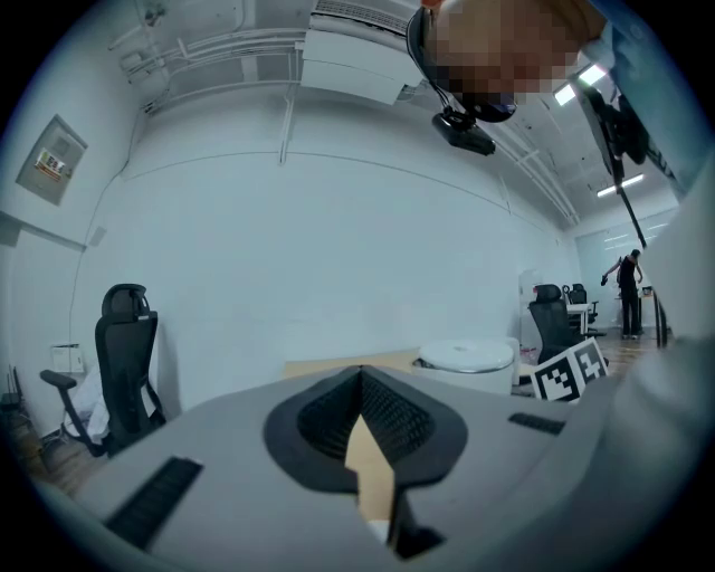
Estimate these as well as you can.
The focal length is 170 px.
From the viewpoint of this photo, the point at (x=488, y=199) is 143 cm away.
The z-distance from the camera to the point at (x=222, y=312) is 73 cm.
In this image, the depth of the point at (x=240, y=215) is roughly 80 cm.
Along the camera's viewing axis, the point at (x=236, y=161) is 81 cm out.
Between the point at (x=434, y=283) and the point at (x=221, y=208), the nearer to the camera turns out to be the point at (x=221, y=208).
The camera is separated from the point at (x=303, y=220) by 90 cm.
